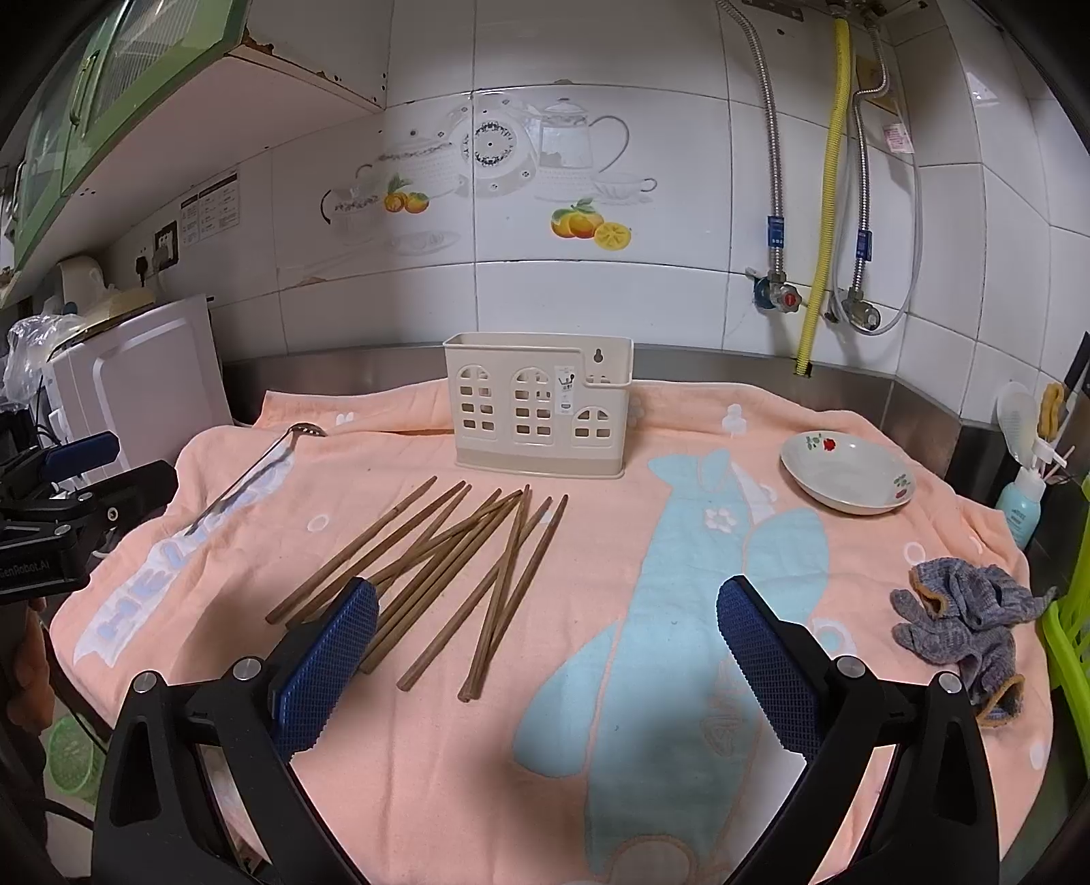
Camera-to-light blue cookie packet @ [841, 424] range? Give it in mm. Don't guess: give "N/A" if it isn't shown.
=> N/A
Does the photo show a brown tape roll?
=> No.
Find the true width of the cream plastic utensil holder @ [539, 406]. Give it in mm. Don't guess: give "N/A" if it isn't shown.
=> Around 192mm, I'd say.
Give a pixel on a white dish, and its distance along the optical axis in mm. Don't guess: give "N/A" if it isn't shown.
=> [849, 474], 424mm
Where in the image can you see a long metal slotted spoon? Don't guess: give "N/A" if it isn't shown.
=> [308, 429]
